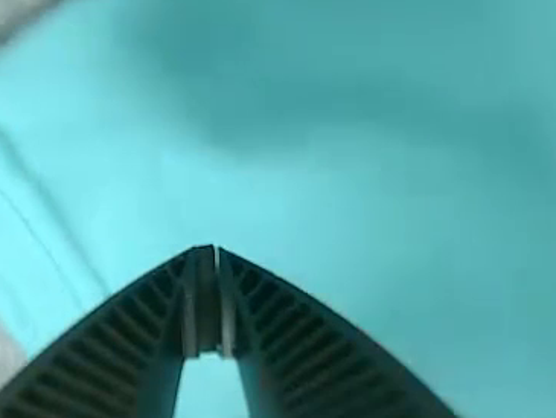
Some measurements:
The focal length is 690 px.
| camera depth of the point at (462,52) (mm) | 141 |
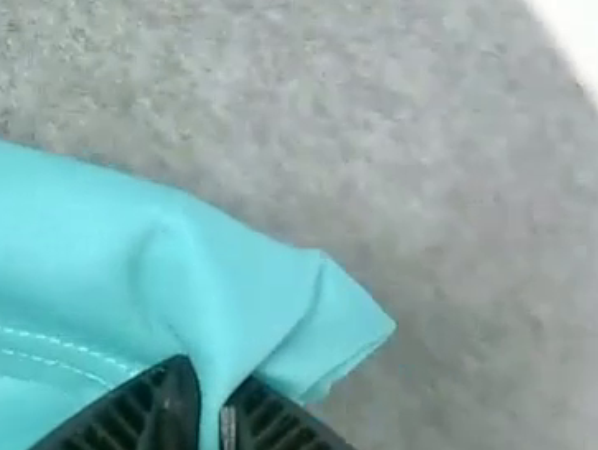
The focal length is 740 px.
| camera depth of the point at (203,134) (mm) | 274 |
